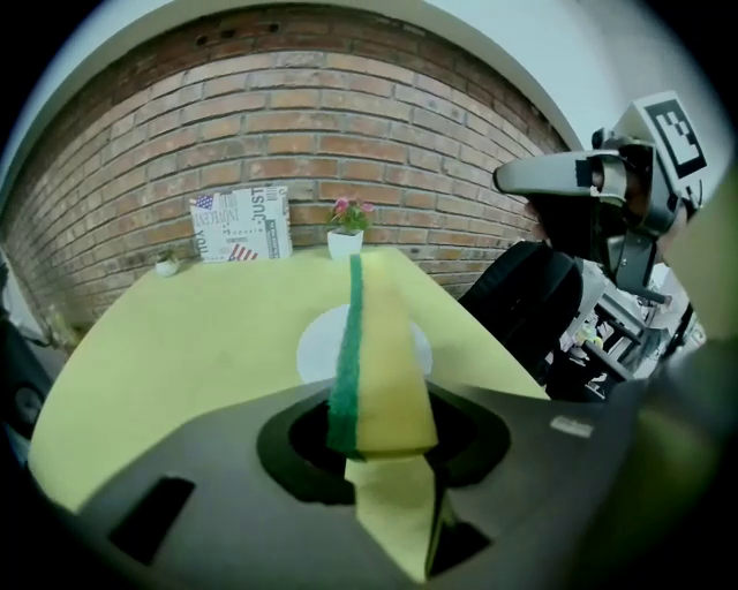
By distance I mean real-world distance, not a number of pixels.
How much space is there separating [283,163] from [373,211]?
10.62 inches

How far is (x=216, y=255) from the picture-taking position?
0.357 meters

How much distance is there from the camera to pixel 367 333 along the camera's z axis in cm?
10.8

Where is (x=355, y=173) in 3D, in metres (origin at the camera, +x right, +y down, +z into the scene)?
(-0.048, -0.314, 0.402)

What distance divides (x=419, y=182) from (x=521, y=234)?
2.261 ft

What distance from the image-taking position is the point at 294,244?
45.7 centimetres

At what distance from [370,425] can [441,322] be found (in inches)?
8.48

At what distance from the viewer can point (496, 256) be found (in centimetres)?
74.5

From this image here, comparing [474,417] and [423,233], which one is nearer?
[474,417]

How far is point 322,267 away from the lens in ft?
1.247

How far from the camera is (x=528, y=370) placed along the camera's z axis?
0.352 meters

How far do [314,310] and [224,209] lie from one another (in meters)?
0.342

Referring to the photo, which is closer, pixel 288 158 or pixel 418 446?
pixel 418 446

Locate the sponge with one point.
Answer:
(375, 370)

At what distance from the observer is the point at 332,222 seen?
370 mm

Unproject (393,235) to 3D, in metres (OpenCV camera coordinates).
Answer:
(0.063, -0.182, 0.535)

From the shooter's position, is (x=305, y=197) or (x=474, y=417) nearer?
(x=474, y=417)

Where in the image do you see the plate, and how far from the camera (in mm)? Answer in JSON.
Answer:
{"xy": [315, 353], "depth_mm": 184}

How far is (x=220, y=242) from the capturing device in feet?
1.130
